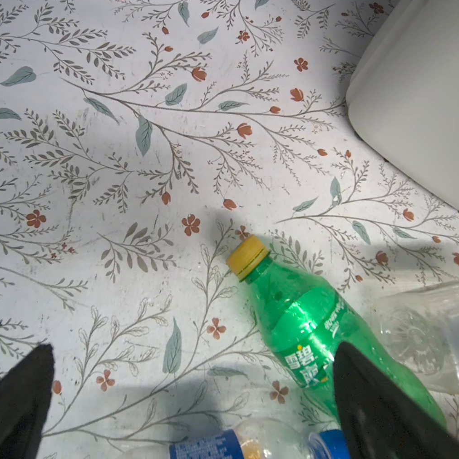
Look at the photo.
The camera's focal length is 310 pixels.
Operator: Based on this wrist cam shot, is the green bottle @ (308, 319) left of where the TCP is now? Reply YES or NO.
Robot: NO
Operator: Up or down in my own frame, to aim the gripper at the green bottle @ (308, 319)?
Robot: Shift down.
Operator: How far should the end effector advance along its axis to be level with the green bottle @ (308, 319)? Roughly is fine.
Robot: About 8 centimeters along the axis.
